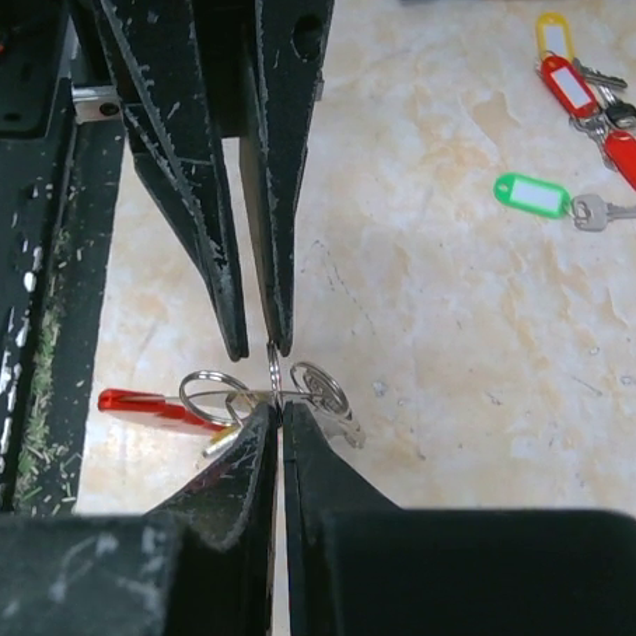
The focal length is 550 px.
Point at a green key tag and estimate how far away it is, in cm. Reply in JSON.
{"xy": [526, 194], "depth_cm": 34.6}
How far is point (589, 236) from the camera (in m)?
0.340
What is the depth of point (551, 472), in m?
0.301
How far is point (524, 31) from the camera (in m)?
0.382
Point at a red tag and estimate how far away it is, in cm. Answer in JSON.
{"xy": [625, 151], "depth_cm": 35.2}
